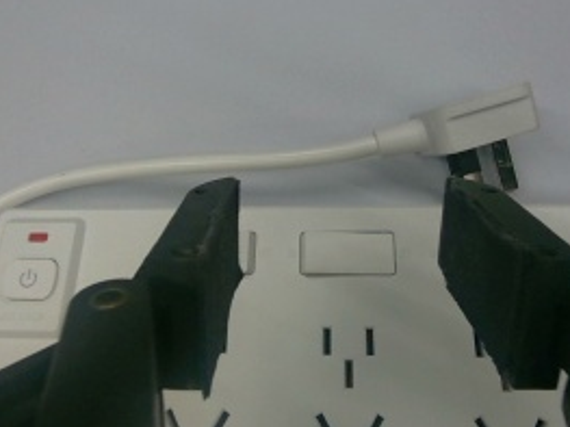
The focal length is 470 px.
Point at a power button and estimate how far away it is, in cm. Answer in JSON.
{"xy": [29, 278], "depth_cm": 14.9}
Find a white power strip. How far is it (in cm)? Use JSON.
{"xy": [354, 365], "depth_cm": 13.5}
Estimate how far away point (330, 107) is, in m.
0.191
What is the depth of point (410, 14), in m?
0.204
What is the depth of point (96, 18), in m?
0.218
